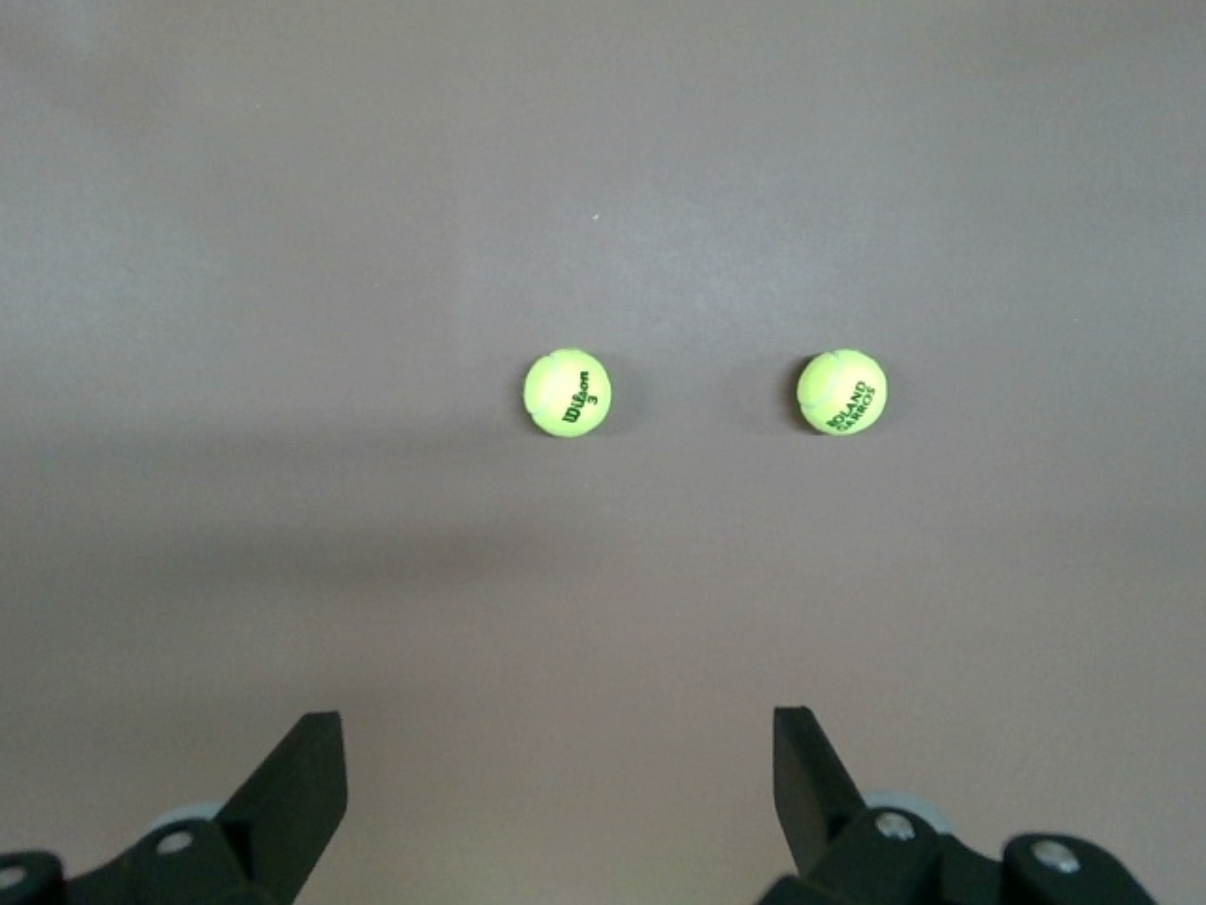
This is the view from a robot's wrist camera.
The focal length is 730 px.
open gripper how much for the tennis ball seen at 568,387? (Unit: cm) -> About 6.5 cm.
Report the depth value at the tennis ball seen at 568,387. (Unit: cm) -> Depth: 53.5 cm.
